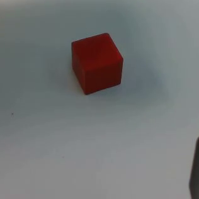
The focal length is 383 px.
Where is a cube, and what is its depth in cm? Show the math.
Position in the image: (95, 62)
Opposite edges: (89, 37), (106, 88)
Span in pixels = √((106 − 89)² + (88 − 37)²) = 54 px
Actual span ≈ 6.7 cm
Distance from the camera = focal length × actual span ÷ span in pixels = 383 × 6.7 ÷ 54 = 47.5 cm
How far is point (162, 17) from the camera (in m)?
0.57
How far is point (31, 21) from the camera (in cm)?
57.0
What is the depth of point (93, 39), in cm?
47.2
